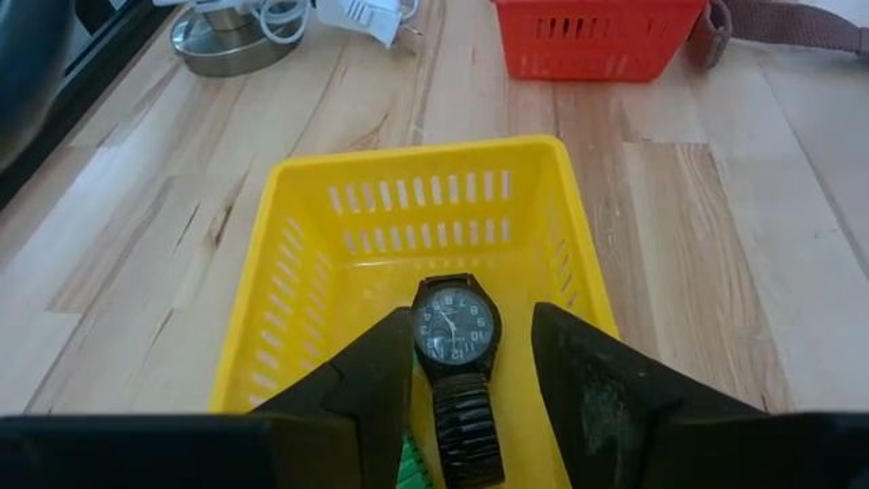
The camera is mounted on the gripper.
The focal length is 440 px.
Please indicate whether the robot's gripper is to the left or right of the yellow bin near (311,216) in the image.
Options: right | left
right
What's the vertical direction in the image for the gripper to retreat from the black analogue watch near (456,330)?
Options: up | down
up
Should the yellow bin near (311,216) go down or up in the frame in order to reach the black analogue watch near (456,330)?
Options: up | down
down
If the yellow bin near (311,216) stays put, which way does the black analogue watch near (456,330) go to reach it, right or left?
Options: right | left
left
